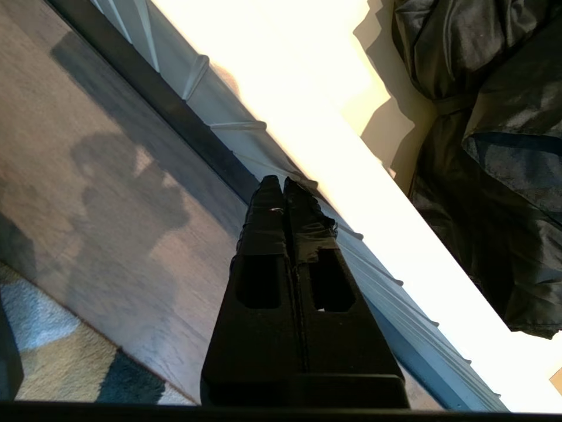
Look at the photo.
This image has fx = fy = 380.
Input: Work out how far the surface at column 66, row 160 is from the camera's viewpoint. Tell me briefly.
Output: 45.0 cm.
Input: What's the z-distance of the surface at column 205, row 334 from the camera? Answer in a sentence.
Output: The camera is 54.8 cm from the surface at column 205, row 334.
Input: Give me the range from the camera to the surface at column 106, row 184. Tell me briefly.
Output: Maybe 47.0 cm.
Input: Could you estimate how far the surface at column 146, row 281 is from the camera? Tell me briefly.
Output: About 50.8 cm.
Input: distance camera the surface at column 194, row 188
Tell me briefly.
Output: Roughly 50.3 cm.
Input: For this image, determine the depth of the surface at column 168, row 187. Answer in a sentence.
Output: It's 49.3 cm away.
